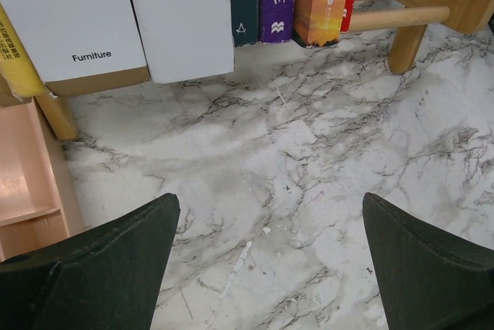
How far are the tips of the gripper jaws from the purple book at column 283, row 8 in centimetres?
11.3 centimeters.

